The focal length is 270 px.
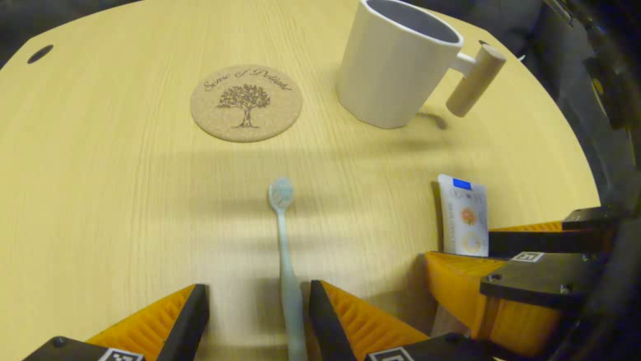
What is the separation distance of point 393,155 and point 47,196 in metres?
0.283

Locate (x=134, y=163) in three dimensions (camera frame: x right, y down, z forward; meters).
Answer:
(-0.130, -0.014, 0.151)

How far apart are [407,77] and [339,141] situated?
0.074m

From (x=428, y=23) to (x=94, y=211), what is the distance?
30.3cm

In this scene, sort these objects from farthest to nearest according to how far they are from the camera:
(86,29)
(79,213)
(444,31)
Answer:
(86,29)
(444,31)
(79,213)

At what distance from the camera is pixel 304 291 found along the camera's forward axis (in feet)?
0.470

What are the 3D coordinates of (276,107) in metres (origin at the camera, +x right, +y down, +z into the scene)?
(-0.032, -0.064, 0.193)

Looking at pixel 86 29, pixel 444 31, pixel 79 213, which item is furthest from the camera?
pixel 86 29

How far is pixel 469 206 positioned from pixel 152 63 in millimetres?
318

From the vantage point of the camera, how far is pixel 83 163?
13.9 cm

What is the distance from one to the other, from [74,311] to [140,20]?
39.9 cm

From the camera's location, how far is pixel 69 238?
114mm

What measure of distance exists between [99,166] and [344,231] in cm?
18.7

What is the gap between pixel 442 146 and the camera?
0.219 meters

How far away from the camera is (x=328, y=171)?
18.1cm

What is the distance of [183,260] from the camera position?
133 mm

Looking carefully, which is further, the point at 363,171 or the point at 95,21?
the point at 95,21

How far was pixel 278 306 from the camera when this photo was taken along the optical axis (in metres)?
0.136

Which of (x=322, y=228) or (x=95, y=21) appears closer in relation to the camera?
(x=322, y=228)

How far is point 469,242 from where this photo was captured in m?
0.163

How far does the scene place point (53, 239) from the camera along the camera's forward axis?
0.109 meters

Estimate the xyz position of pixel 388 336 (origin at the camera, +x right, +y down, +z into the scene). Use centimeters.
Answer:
(3.2, 7.0, 8.6)

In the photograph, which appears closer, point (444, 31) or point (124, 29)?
point (444, 31)
